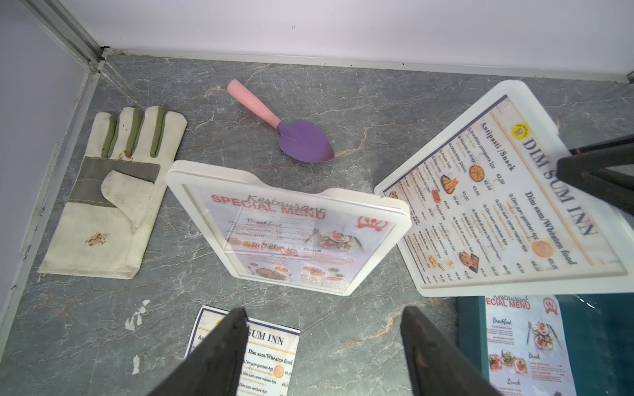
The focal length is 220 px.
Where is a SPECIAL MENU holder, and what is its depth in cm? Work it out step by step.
Position in the image: (282, 237)
Opposite edges: (189, 214), (388, 251)
Span in the image = sqrt((388 - 189)^2 + (251 - 214)^2) = 202 px
Real span ≈ 16.6 cm
Distance = focal length * real span / span in the image = 220 * 16.6 / 202 = 18.1 cm
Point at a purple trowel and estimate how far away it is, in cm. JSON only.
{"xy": [304, 143], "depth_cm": 38.6}
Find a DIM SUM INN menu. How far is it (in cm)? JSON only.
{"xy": [271, 344], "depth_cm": 30.0}
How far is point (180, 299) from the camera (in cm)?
31.0
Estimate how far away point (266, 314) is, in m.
0.311
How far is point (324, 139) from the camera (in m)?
0.387
